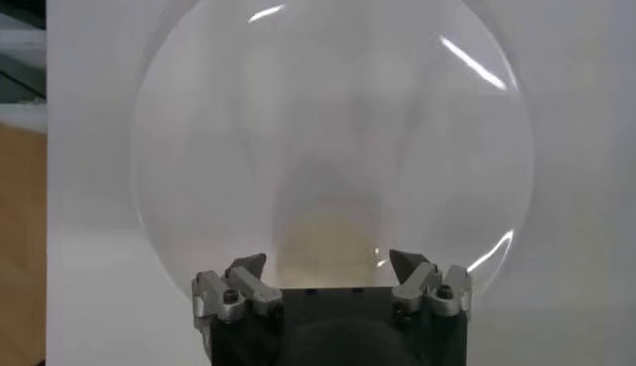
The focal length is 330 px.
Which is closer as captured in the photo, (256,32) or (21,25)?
(256,32)

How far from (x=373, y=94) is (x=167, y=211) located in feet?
0.616

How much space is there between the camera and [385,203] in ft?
0.869

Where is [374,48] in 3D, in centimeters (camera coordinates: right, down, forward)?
(4.2, -11.2, 26.5)

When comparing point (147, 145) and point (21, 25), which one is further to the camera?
point (21, 25)

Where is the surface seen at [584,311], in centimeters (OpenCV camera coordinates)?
(22.5, 10.6, 27.9)

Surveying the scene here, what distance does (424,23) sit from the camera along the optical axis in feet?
0.867

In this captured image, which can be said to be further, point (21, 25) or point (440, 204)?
point (21, 25)

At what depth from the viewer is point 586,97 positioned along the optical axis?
11.03 inches

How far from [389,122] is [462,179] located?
76 millimetres

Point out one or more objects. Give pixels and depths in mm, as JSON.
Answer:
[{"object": "bun", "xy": [323, 234], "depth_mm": 274}]

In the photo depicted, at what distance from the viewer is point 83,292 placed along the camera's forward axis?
0.257 meters

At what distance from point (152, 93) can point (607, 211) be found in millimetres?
391

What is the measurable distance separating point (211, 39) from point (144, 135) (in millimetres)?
92

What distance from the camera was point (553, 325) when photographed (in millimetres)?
276

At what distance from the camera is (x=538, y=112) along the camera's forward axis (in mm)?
272

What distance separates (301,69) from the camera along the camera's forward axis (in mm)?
262

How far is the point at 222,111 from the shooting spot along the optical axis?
259 mm
